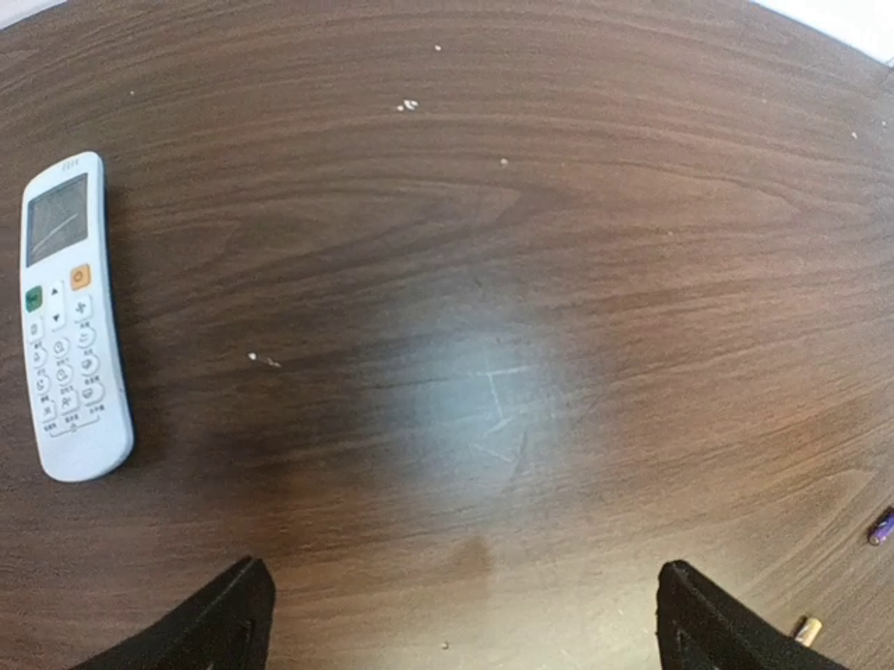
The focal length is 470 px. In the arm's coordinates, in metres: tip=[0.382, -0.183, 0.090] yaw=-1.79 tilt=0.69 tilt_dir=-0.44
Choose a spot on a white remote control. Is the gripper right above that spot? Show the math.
White remote control: at (73, 362)
Going straight down, the gripper lands at: (425, 536)
Gap right in the image ≈ -0.143 m
Gap up in the image ≈ 0.056 m
Image right, in the arm's axes = (cos(yaw), sin(yaw)) = (cos(-1.79), sin(-1.79)) = (-0.217, -0.976)
Image up, in the arm's axes = (-sin(yaw), cos(yaw)) = (0.976, -0.217)
Move = gap right × image right + gap up × image up = -0.143 × (-0.217, -0.976) + 0.056 × (0.976, -0.217) = (0.086, 0.127) m
New position = tip + move = (0.382, -0.183) + (0.086, 0.127) = (0.468, -0.056) m
Length of the move = √(0.086² + 0.127²) = 0.153 m
Lined up (within 0.02 m)? 0.153 ≥ 0.02, so no
